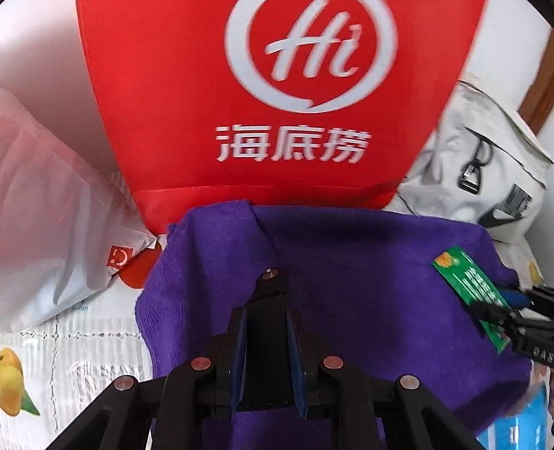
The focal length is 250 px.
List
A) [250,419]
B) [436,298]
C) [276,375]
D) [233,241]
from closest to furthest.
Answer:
[276,375] → [250,419] → [233,241] → [436,298]

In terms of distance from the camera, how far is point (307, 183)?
7.07 inches

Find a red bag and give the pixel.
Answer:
(269,89)

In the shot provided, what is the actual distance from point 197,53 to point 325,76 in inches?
2.52

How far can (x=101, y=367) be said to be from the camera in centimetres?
12.5

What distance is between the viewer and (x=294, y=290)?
18.4 centimetres

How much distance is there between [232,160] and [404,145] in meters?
0.122

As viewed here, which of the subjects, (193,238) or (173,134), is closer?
(173,134)

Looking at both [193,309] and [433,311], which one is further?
[433,311]

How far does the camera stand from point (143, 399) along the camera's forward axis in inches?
2.16

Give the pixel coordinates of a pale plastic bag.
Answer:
(15, 220)

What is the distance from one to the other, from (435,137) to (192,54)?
0.770 ft

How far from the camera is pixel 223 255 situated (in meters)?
0.171

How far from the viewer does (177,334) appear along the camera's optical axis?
12.3 centimetres

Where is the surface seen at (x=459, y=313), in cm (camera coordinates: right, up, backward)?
(18.8, -8.3, -19.5)

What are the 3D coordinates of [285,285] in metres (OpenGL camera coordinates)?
(0.005, -0.034, -0.137)

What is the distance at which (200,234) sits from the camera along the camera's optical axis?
166 mm

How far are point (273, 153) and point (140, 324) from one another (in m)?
0.133

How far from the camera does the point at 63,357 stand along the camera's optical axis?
119mm
